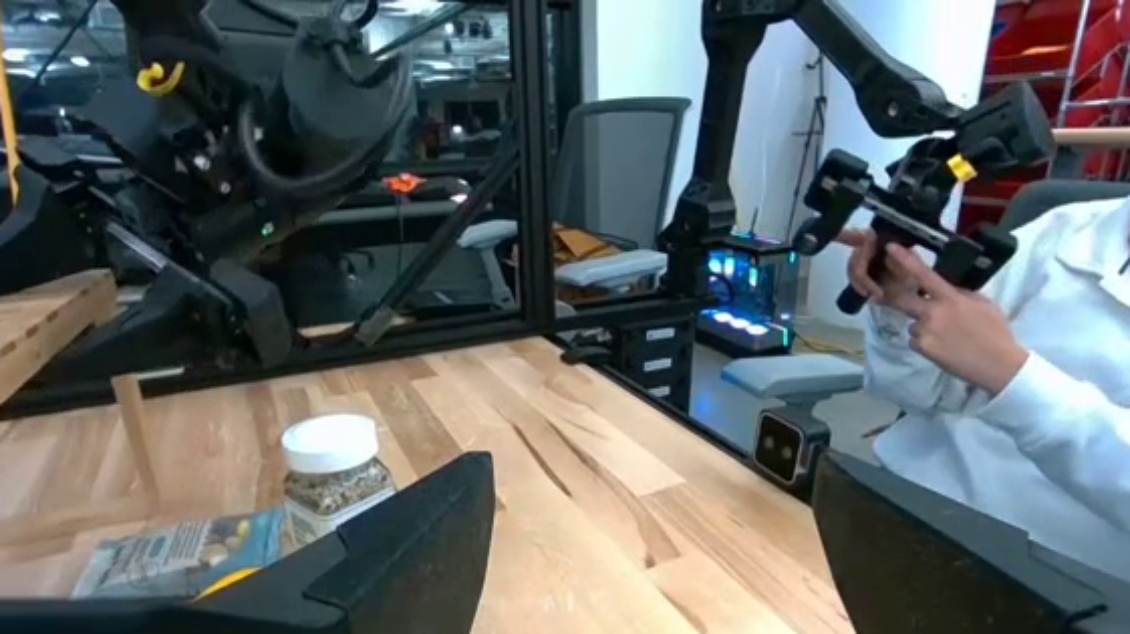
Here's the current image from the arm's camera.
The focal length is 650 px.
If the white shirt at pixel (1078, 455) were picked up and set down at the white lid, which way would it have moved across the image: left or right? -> Left
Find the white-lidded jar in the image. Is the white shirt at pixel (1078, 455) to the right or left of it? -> Right
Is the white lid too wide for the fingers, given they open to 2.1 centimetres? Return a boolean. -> True
